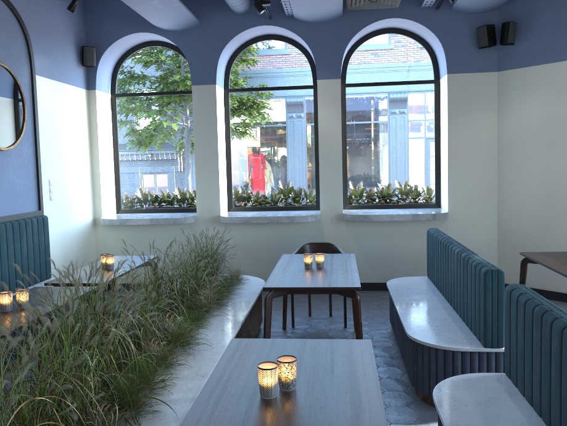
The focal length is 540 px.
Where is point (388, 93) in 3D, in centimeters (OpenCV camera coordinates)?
(140, -158, 723)

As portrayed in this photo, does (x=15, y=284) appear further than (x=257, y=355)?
Yes

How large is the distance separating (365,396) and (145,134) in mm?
6251

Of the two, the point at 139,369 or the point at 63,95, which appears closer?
the point at 139,369

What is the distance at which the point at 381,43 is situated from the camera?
7183mm

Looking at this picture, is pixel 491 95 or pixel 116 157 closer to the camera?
pixel 491 95

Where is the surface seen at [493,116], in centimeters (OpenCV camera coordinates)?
(256, -118, 665)

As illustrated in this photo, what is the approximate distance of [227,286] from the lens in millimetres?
4827

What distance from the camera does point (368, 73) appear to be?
23.7 ft

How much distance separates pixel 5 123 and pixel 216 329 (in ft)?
10.4

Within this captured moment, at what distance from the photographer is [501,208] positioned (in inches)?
264

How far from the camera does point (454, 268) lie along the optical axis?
4265mm

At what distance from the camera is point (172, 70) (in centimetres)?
749

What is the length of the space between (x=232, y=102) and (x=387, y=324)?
146 inches

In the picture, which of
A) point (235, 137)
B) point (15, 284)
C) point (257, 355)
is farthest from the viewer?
point (235, 137)

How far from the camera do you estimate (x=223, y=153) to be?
7.35 m

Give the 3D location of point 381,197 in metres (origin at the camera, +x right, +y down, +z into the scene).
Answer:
(1.33, -0.21, 7.37)

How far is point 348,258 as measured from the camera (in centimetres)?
502

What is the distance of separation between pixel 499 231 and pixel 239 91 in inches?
150

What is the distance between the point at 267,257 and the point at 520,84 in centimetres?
371

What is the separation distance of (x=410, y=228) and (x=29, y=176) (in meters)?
4.48

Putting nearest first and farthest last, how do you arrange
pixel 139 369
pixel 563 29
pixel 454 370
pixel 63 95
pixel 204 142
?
1. pixel 139 369
2. pixel 454 370
3. pixel 563 29
4. pixel 63 95
5. pixel 204 142

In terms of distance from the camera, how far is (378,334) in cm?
521
